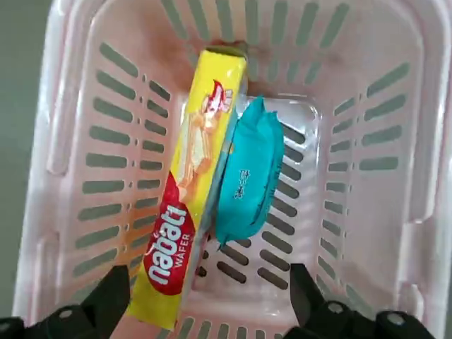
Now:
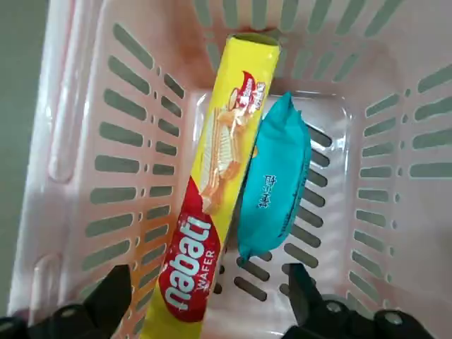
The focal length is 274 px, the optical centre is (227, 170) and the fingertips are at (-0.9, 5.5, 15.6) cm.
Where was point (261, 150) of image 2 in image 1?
[237, 147]
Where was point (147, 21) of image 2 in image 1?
[131, 38]
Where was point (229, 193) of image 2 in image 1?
[202, 185]
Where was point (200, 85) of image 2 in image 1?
[185, 89]
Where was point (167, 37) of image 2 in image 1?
[150, 50]
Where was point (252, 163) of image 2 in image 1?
[229, 159]
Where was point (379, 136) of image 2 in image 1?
[341, 134]
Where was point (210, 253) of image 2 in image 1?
[186, 236]
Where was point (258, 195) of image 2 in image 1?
[234, 188]
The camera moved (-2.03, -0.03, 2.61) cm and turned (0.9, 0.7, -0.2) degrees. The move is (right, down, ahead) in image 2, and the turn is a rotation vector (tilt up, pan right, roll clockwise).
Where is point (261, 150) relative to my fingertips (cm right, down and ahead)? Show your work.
Same point in image 1: (237, 147)
Lens distortion: small
Without the rotation = (237, 147) rotated by (-0.9, -0.7, 0.2) degrees = (234, 151)
Disparity in x = 234 - 261 = -27 px
Pixels from centre = 234 - 227 = 7 px
Depth = (focal length * move right - pixels from centre * move ahead) / disparity = (274 * (-2.03) - 7 * 2.61) / (-27) = (-556.22 - 18.27) / (-27) = -574.49 / (-27) = 21.3 cm
Right of the camera = (x - centre x) * depth / focal length = (261 - 227) * 21.3 / 274 = 2.6 cm
Down from the camera = (y - centre y) * depth / focal length = (150 - 170) * 21.3 / 274 = -1.6 cm
Offset = (right, down, depth) - fingertips = (2.6, -1.6, 21.3) - (-0.9, 5.5, 15.6) = (3.5, -7.1, 5.7) cm
Between the fingers? no
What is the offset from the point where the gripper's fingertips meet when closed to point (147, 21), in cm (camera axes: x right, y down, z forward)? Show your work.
Same point in image 1: (131, 38)
Lens distortion: small
Without the rotation = (131, 38) rotated by (-0.9, -0.7, 0.2) degrees = (128, 42)
Disparity in y = 42 - 21 = 21 px
Pixels from centre = 42 - 170 = -128 px
Depth = (focal length * move down - pixels from centre * move ahead) / disparity = (274 * (-0.03) - (-128) * 2.61) / 21 = (-8.22 - (-334.08)) / 21 = 325.86 / 21 = 15.5 cm
Right of the camera = (x - centre x) * depth / focal length = (147 - 227) * 15.5 / 274 = -4.5 cm
Down from the camera = (y - centre y) * depth / focal length = (21 - 170) * 15.5 / 274 = -8.4 cm
Offset = (right, down, depth) - fingertips = (-4.5, -8.4, 15.5) - (-0.9, 5.5, 15.6) = (-3.6, -13.9, -0.1) cm
Between the fingers? no
